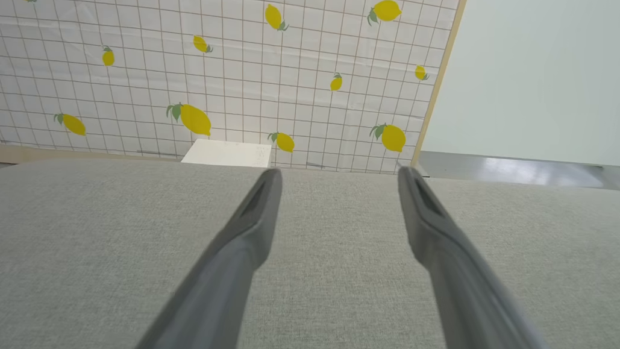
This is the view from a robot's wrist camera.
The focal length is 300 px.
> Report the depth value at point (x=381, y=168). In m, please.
approximately 0.94 m
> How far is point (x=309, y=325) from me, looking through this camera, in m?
approximately 0.20 m
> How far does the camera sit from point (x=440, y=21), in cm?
approximately 71 cm
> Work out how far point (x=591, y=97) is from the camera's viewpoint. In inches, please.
approximately 40 in
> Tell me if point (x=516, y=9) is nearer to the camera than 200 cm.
yes
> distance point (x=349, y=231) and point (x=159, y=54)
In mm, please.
approximately 713 mm
